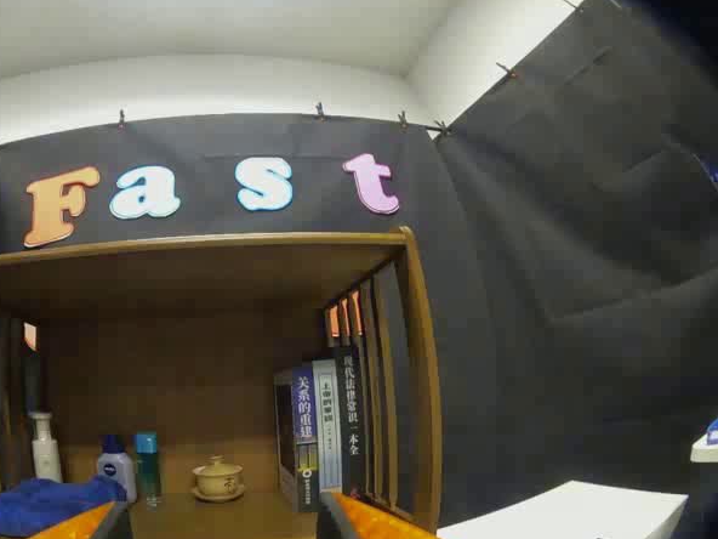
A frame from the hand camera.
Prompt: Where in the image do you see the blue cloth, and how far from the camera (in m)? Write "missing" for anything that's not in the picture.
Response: x=45, y=504, 0.27m

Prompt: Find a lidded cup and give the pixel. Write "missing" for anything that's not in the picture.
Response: x=218, y=478

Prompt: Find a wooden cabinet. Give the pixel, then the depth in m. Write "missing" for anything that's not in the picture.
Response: x=177, y=425, 0.59m

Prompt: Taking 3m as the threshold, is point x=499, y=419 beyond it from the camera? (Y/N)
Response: N

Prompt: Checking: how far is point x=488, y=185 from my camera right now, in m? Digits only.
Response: 1.44

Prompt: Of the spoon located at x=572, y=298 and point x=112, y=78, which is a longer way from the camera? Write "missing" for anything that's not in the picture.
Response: missing

